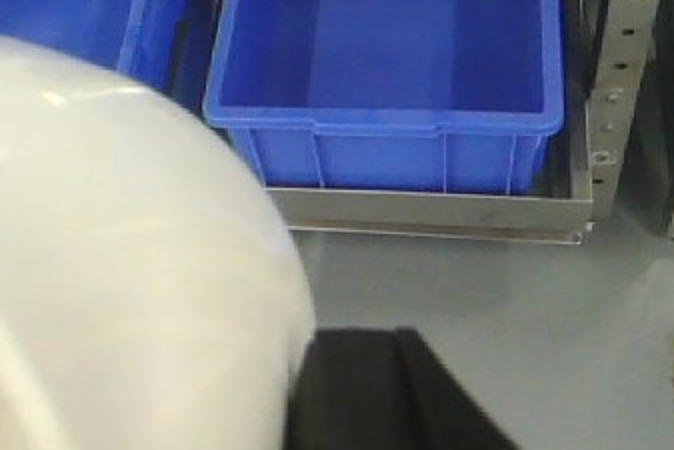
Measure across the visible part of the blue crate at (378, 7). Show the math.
Actual size: about 33.4 cm
Opposite edges: (225, 7), (559, 7)
Size in pixels = 559 - 225 = 334 px
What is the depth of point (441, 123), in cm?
94.0
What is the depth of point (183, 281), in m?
0.101
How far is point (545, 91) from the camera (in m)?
0.925
